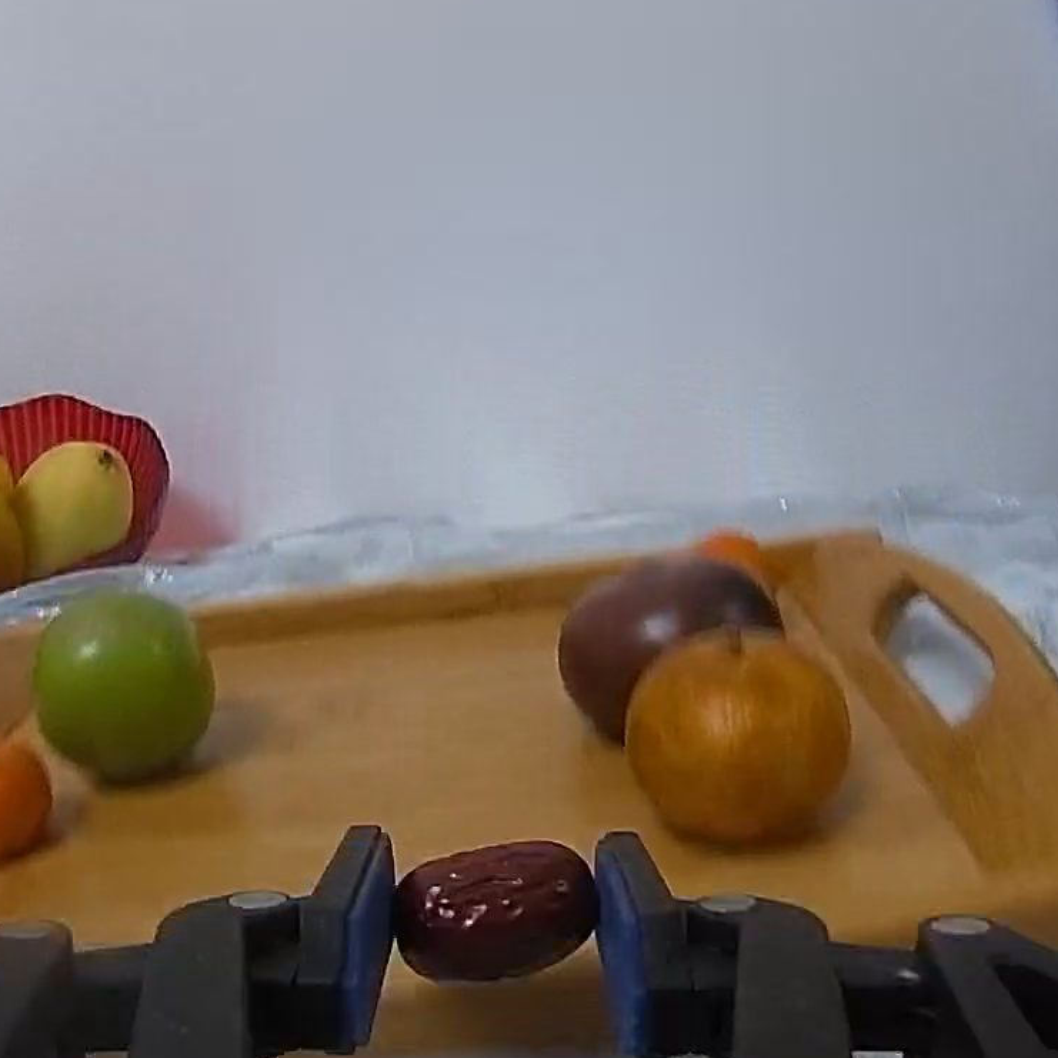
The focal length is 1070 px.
[request] Is the golden-brown round fruit's width under 0.11 m? Return a boolean.
[reply] True
[request] which is nearer, the round green apple or the golden-brown round fruit
[reply] The golden-brown round fruit
[request] Please give distance of the golden-brown round fruit at (737, 738) from the round green apple at (123, 686).
[reply] 0.178 m
